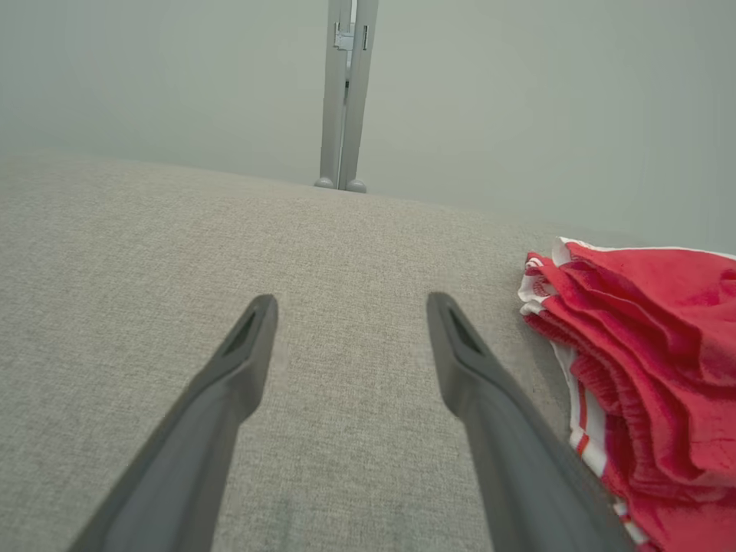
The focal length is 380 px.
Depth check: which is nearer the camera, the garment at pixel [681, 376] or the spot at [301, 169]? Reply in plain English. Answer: The garment at pixel [681, 376] is nearer.
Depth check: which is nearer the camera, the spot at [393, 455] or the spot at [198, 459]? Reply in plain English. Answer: The spot at [198, 459] is nearer.
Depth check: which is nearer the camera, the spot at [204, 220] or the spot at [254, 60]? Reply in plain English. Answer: The spot at [204, 220] is nearer.
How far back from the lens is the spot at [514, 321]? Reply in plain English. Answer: Estimated at 26.2 centimetres.
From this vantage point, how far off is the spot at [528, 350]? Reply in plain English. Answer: Depth: 24.2 centimetres.
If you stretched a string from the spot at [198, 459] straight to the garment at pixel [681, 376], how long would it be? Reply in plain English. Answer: roughly 19.1 centimetres
